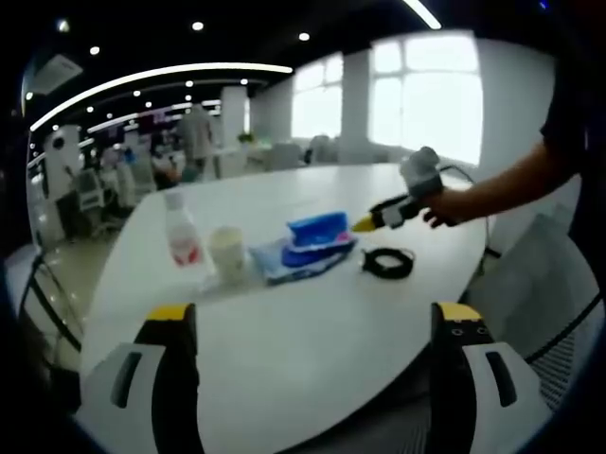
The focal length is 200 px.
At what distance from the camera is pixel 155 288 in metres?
0.28

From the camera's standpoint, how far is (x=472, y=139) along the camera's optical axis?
1.62 meters

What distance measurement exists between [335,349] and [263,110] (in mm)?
6672

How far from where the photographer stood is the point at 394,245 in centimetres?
46.0

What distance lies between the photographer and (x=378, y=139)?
2.78 meters

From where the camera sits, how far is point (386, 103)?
2.45 m

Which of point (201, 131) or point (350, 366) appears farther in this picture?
point (201, 131)

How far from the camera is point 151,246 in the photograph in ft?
1.32

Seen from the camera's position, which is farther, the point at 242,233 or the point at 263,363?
the point at 242,233

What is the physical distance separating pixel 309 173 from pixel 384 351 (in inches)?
42.95

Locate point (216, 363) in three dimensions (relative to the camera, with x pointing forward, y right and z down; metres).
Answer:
(0.182, -0.117, 0.174)

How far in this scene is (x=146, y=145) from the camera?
6.960 feet

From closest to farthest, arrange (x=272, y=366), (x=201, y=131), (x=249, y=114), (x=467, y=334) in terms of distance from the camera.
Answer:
(x=467, y=334) → (x=272, y=366) → (x=201, y=131) → (x=249, y=114)

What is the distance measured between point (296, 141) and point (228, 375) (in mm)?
4852

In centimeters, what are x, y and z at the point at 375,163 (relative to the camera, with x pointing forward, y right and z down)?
(287.7, 98.2, -90.7)

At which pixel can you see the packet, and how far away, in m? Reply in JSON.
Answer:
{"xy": [317, 232], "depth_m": 0.428}

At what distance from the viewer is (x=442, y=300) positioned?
28.3 centimetres

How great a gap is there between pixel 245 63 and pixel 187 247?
4.61 m
